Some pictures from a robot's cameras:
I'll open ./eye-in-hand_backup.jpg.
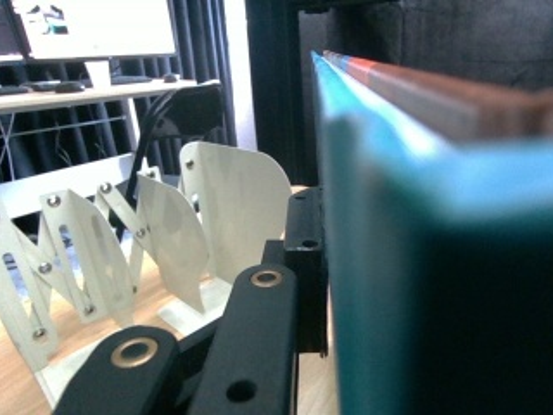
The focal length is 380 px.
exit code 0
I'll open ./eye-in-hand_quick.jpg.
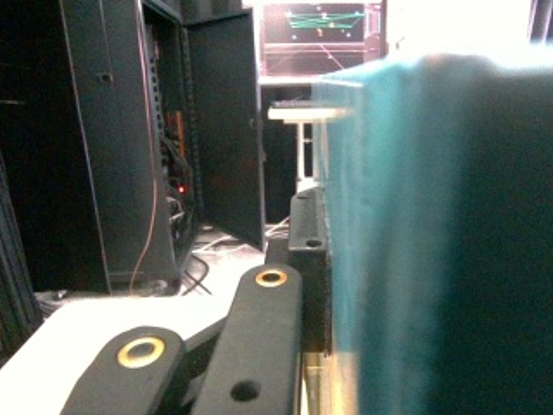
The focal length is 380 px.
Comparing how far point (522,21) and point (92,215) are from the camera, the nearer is point (92,215).
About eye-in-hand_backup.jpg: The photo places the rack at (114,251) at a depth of 11.6 inches.
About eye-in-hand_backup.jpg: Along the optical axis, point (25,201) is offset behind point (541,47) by 29.3 inches.
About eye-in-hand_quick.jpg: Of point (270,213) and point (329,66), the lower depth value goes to point (329,66).
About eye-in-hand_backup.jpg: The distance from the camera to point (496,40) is 42.4 inches.
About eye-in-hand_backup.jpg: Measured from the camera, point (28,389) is 13.3 inches away.
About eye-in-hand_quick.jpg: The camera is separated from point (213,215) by 78.9 inches.
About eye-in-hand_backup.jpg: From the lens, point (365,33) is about 54.6 inches away.
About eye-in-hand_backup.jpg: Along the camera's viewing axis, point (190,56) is 90.3 inches out.
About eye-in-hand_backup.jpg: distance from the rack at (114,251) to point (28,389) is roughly 6.2 inches
